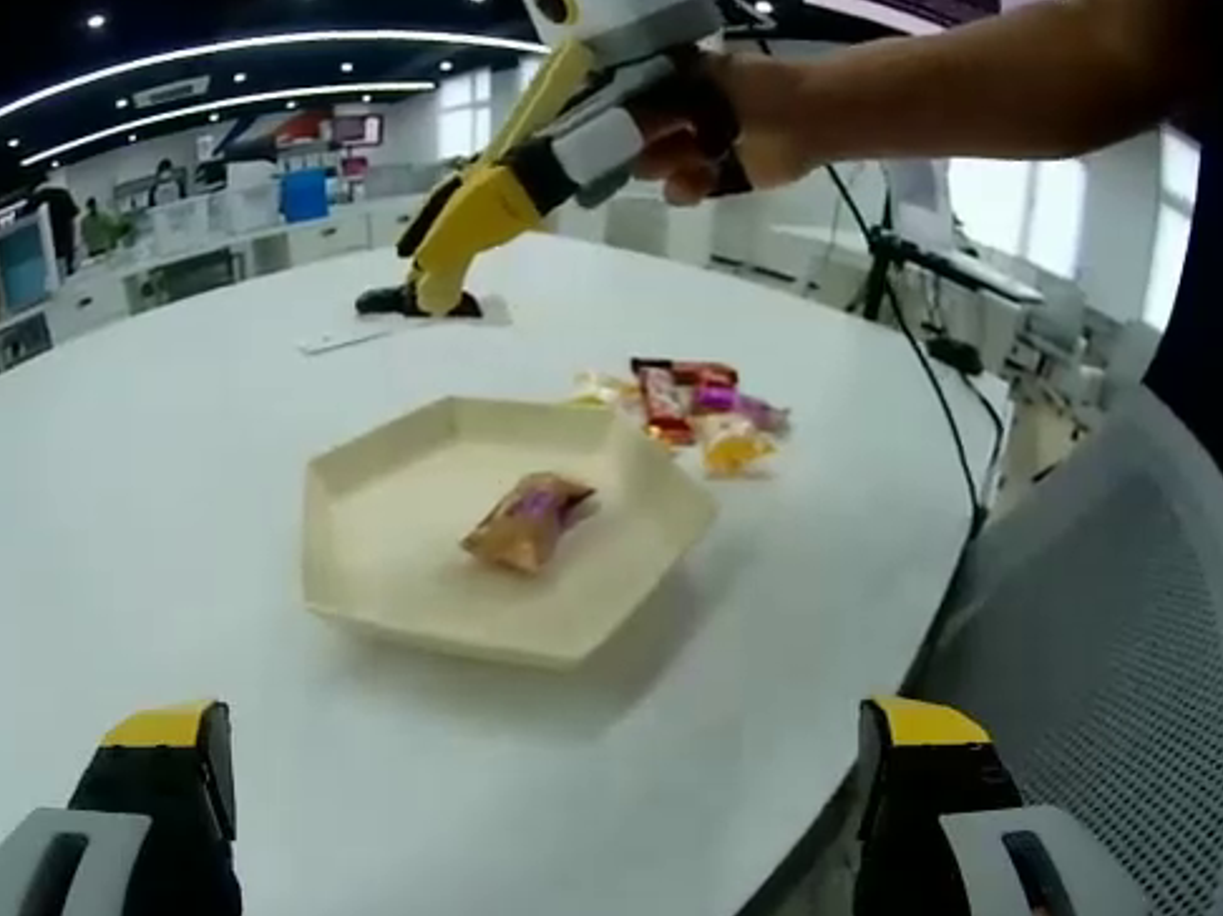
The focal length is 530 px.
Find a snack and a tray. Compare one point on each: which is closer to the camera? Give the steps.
Snack: at (517, 537), depth ≈ 25.3 cm
Tray: at (393, 499), depth ≈ 30.5 cm
Depths: 25.3 < 30.5
Answer: snack
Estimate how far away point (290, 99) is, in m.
4.841
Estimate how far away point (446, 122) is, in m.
5.242
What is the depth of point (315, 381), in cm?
47.0
